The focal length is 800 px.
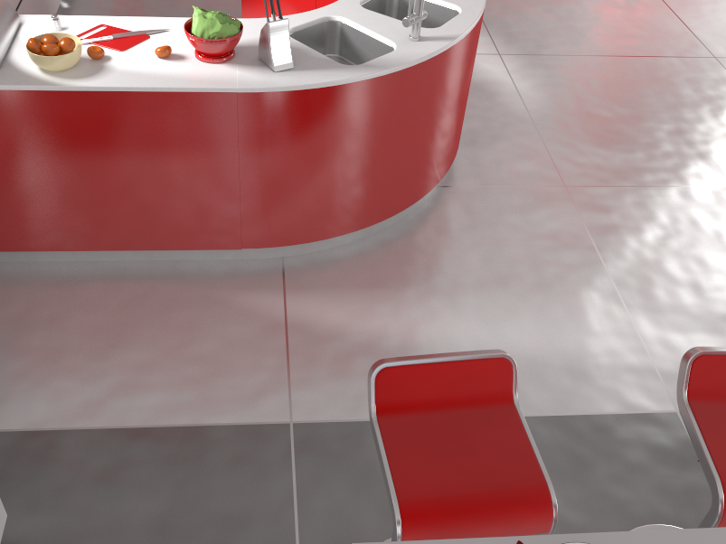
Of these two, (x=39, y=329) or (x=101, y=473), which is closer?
(x=101, y=473)

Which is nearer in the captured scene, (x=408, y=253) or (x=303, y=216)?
(x=303, y=216)

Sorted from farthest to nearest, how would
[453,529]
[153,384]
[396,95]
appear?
[396,95] → [153,384] → [453,529]

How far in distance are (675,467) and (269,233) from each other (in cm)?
186

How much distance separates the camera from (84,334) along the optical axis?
3196 mm

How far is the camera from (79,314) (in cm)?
328

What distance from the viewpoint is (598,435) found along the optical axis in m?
3.03

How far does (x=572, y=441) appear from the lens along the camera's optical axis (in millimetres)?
2995

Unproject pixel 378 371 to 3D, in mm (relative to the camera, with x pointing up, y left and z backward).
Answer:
(-257, -39, -2056)

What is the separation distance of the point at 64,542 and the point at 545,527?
153cm

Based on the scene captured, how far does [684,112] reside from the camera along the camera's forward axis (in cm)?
497

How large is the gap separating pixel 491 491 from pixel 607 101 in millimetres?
3647

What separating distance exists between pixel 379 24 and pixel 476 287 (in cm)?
123

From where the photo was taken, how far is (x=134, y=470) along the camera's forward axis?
2.74 metres

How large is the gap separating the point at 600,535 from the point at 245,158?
2.14 meters

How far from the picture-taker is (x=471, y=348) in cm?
332

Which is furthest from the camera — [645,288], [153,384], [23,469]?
[645,288]

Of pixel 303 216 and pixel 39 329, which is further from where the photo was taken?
pixel 303 216

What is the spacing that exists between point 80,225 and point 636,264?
2.53m

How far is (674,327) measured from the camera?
3.51 m

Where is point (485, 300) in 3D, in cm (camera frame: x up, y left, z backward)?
(-13, -54, -355)

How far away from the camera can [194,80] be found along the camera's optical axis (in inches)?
119

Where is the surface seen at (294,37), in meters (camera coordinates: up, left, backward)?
(1.01, 0.30, -3.47)
